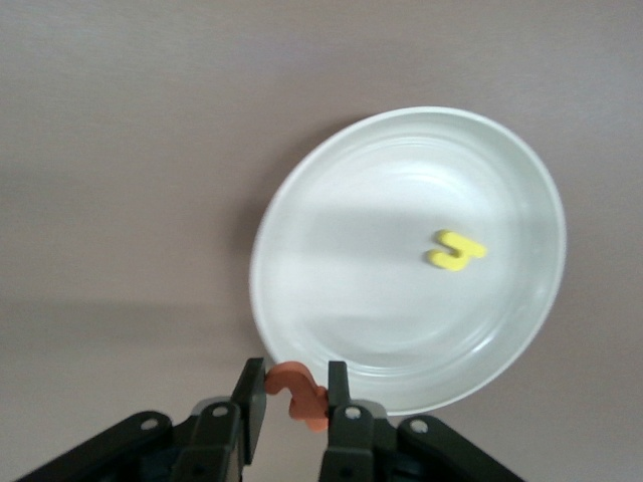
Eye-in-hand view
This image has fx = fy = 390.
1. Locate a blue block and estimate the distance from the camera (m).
I can't tell, because I don't see any blue block.
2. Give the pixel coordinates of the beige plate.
[353, 291]
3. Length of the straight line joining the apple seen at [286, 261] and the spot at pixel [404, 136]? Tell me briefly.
No apple in view, so I can't say.
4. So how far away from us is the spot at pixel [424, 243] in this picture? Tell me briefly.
About 0.253 m.
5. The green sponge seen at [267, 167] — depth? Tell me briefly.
I don't see any green sponge in this image.
